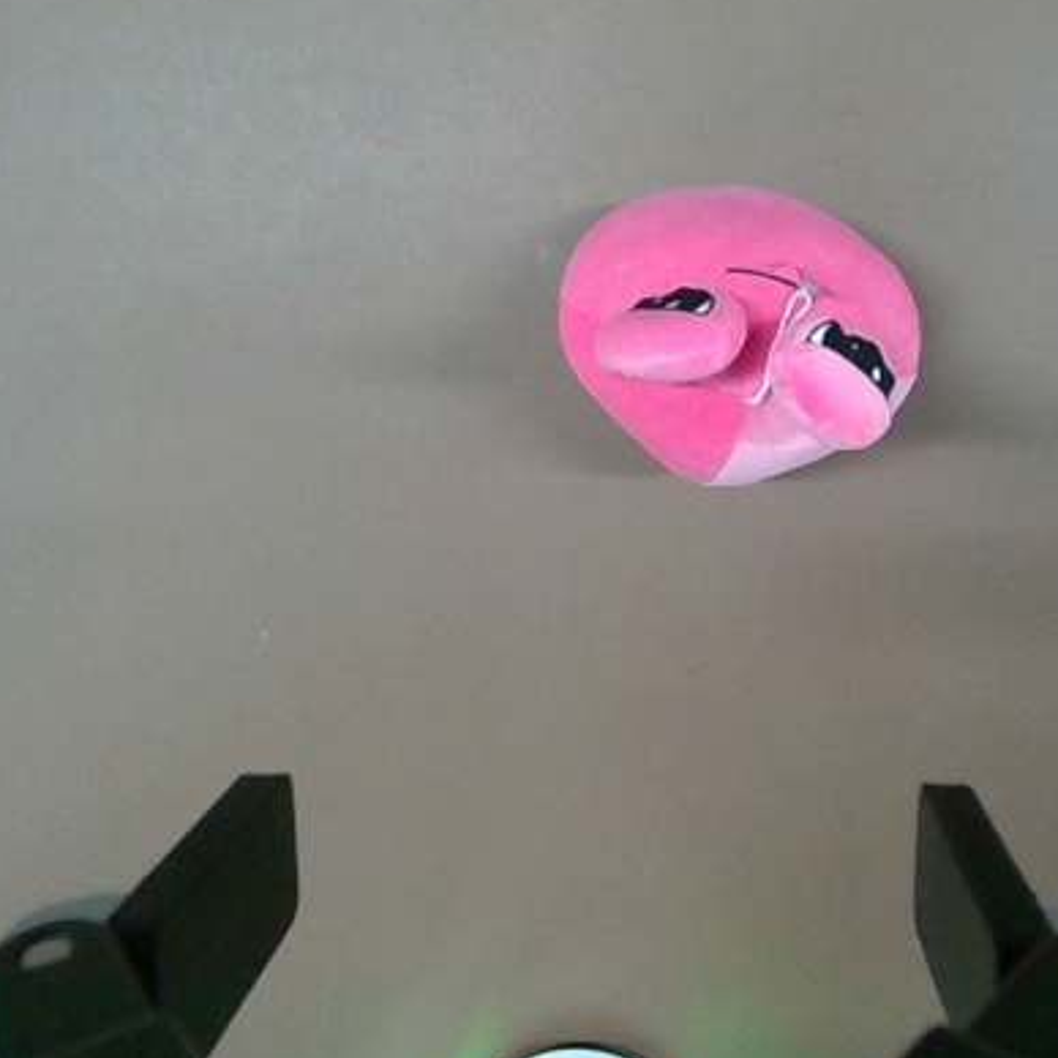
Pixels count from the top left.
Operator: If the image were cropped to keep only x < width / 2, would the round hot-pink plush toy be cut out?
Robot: Yes.
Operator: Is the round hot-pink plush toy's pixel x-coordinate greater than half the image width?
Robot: Yes.
